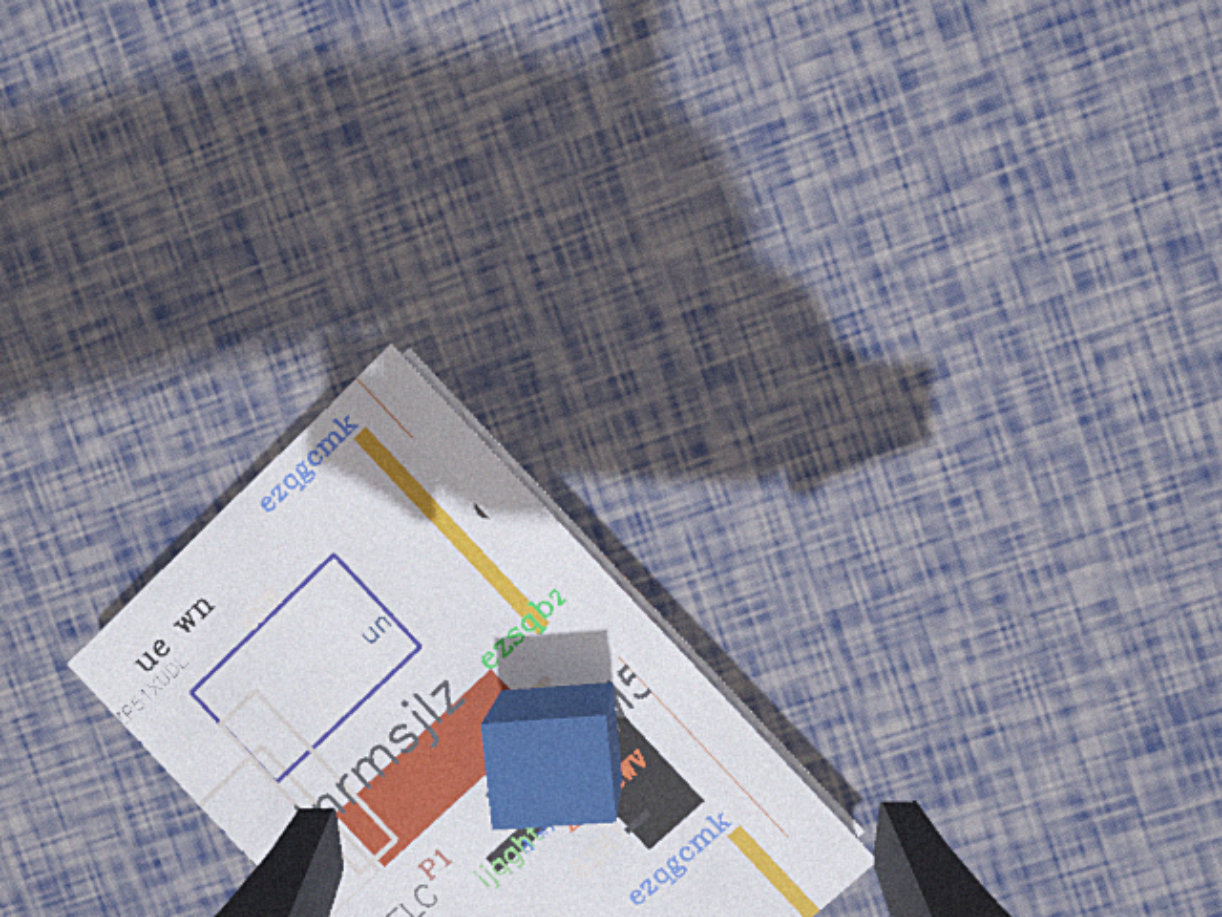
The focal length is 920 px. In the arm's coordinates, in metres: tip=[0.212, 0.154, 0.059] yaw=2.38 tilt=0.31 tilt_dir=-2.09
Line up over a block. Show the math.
Block: pixel (552, 757)
Going straight down, the gripper lands at: (631, 682)
Error right in the picture ~ -0.017 m
Error up in the picture ~ -0.010 m
Picture right, in the arm's axes = (cos(yaw), sin(yaw)) = (cos(2.38), sin(2.38)) = (-0.724, 0.690)
Picture up, in the arm's axes = (-sin(yaw), cos(yaw)) = (-0.690, -0.724)
Move = error right * picture right + error up * picture up = -0.017 * (-0.724, 0.690) + (-0.010) * (-0.690, -0.724) = (0.019, -0.004) m
Target = tip + move = (0.212, 0.154) + (0.019, -0.004) = (0.231, 0.150) m
Distance to move = sqrt(0.019**2 + (-0.004)**2) = 0.019 m
Lined up before moving (within 0.02 m)? 0.019 < 0.02, so yes
